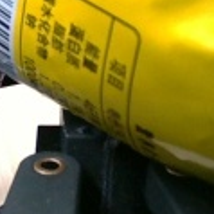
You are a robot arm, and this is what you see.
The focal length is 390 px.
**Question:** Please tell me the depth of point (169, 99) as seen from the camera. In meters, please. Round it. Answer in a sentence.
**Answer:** The camera is separated from point (169, 99) by 0.06 m.

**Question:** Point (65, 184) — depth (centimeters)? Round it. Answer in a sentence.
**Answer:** Looking through the camera, point (65, 184) is about 7 cm away.

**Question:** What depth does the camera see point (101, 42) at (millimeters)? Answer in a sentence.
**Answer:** The distance from the camera to point (101, 42) is 64 mm.

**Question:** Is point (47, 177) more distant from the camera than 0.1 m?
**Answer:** No

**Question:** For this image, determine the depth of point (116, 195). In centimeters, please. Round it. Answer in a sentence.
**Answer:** Point (116, 195) lies at roughly 9 cm from the camera.

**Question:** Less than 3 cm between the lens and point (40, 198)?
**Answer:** No

